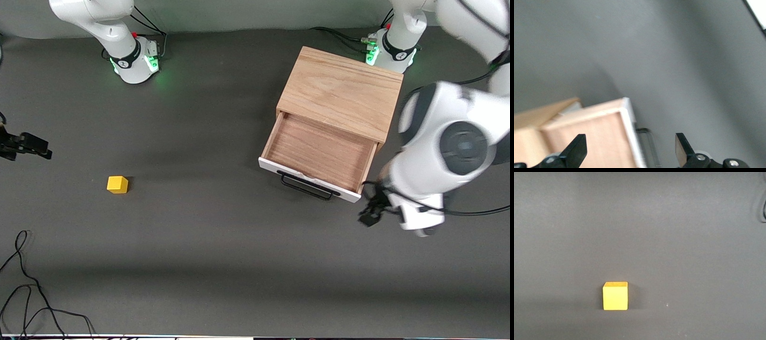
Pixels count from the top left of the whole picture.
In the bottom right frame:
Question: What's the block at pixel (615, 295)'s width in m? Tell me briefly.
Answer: Width-wise, the block at pixel (615, 295) comes in at 0.055 m.

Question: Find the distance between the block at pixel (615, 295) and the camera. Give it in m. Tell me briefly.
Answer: The distance between the lens and the block at pixel (615, 295) is 0.472 m.

